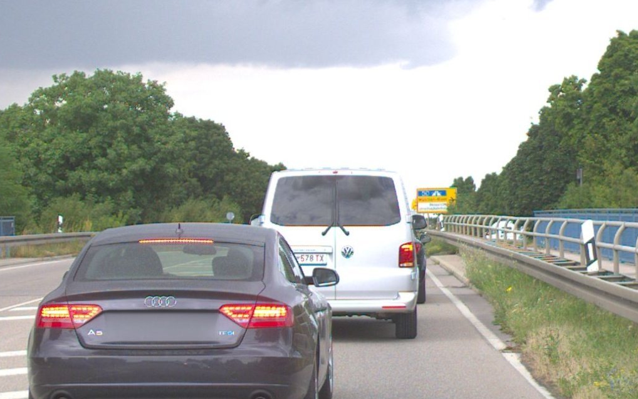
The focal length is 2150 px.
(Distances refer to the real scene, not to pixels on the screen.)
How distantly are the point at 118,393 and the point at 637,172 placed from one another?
194ft

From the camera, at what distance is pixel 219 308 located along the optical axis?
1290 centimetres

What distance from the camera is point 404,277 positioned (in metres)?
23.9

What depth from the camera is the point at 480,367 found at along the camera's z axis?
65.9 ft

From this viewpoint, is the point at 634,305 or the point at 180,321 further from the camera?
the point at 634,305

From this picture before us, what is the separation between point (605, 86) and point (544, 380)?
187ft

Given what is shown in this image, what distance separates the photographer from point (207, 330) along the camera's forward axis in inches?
510

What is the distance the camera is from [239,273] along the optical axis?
13249 mm

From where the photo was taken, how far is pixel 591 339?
19597 mm

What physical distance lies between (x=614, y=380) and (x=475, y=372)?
3.43 meters

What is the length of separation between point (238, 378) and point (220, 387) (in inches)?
4.8

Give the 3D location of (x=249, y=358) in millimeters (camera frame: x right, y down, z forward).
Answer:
(-410, 932, 12689)

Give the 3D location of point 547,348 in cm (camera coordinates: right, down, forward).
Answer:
(231, 150, 2164)

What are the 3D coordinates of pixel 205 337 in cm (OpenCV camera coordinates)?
(-68, 82, 1296)

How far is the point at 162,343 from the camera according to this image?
12.8 meters

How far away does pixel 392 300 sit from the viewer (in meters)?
23.8

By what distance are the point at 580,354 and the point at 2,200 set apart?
49.4m

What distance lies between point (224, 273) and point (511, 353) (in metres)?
9.39

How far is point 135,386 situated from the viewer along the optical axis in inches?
504
